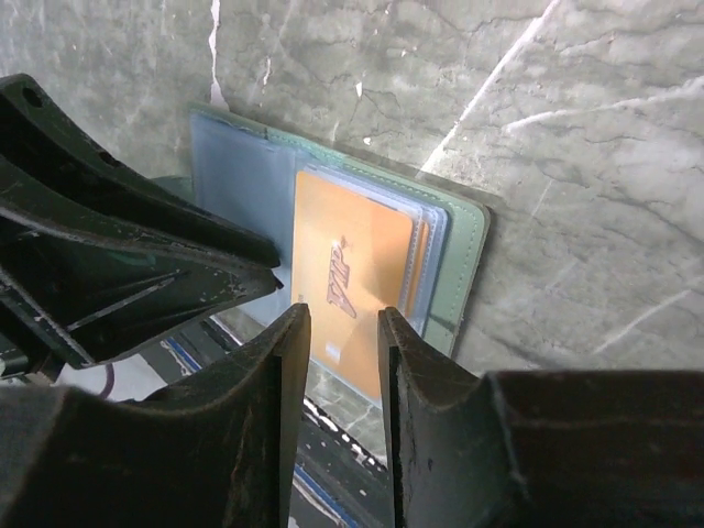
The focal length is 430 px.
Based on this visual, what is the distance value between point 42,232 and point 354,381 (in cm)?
13.4

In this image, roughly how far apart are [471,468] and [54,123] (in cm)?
19.1

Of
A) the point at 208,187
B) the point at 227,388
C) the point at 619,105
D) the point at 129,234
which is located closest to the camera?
the point at 227,388

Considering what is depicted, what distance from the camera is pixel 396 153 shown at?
0.490 feet

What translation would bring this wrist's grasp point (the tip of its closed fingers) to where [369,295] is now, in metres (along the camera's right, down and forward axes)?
(0.007, -0.003, 0.023)

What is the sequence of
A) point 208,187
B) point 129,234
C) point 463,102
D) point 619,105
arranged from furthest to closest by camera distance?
point 208,187 → point 129,234 → point 463,102 → point 619,105

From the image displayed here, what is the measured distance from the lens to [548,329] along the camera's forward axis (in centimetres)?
13.5

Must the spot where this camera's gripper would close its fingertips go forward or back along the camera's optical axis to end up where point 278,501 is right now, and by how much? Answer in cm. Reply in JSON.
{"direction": "back", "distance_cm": 6.0}

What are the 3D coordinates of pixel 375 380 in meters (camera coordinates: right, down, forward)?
(0.007, 0.052, 0.187)

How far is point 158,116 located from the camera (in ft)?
0.785

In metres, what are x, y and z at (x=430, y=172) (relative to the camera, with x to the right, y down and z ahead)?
(0.023, -0.029, 0.143)

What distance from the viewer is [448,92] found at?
130mm

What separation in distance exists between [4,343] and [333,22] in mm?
167

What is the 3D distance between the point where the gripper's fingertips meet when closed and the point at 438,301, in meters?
0.032

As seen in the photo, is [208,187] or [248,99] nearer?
[248,99]

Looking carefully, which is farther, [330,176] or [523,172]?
[330,176]

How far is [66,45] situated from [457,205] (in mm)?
296

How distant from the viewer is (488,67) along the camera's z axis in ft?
0.395

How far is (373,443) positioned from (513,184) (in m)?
0.147

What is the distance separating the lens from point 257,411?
0.240 ft

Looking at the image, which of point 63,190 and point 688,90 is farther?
point 63,190

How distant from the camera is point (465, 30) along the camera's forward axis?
0.398 ft

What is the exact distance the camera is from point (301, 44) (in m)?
0.160

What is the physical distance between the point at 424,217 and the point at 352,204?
3.1cm

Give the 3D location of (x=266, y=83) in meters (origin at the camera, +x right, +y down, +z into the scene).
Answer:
(-0.039, -0.073, 0.178)

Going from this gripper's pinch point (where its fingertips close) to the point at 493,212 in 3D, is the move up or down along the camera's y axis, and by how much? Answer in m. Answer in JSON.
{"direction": "up", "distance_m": 0.032}

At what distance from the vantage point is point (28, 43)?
32.2 cm
